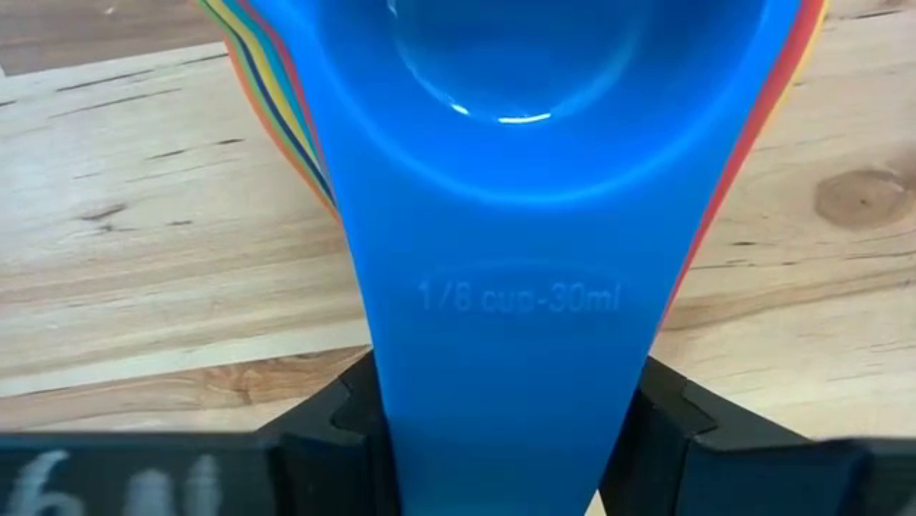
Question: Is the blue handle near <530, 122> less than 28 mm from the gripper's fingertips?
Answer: No

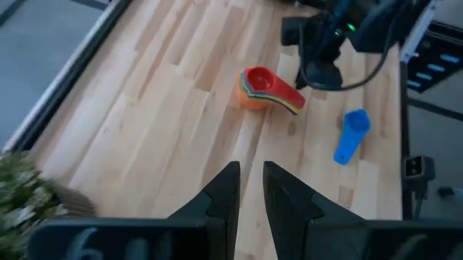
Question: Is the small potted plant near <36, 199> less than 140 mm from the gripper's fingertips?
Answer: No

